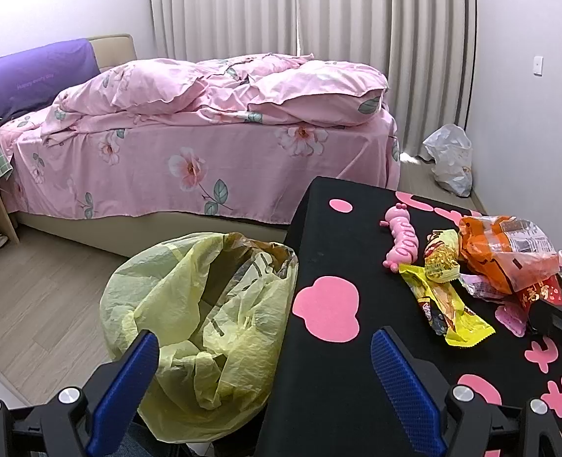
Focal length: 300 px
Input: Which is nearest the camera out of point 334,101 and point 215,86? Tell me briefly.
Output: Of point 334,101 and point 215,86, the camera is closer to point 334,101.
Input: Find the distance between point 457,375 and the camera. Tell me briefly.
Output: Point 457,375 is at a depth of 21.8cm.
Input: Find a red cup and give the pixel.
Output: The camera can't see the red cup from here.
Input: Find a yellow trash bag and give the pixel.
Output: 193,330
